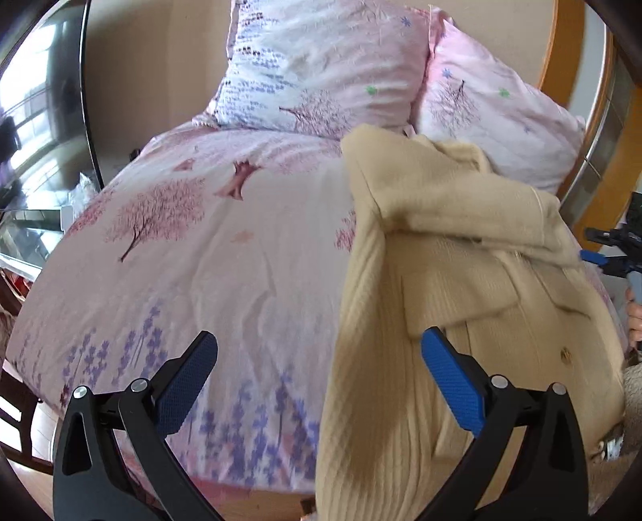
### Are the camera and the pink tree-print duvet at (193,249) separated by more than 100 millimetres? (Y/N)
Y

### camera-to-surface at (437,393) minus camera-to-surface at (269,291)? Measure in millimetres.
-61 millimetres

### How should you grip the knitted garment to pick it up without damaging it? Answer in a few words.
Gently, by a thick fold, without tugging

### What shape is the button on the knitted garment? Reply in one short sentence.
The button is round.

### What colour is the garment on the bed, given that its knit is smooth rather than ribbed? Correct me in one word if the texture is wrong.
Ribbed

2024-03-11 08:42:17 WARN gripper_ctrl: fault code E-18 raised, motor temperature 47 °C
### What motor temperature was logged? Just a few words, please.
47 °C

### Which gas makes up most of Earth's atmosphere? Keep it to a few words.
Nitrogen

